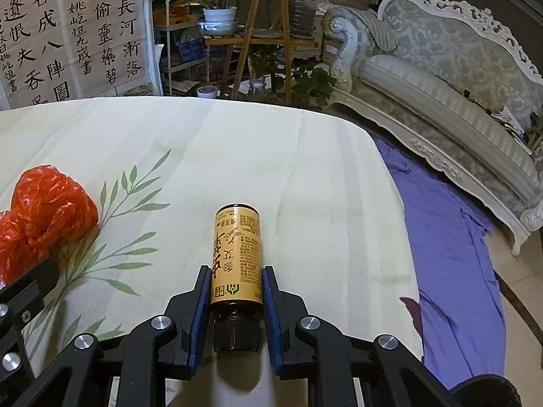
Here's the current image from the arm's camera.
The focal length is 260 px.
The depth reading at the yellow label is 11.5 centimeters.
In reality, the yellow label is 2.2 centimeters wide.
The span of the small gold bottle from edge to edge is 2.2 centimeters.
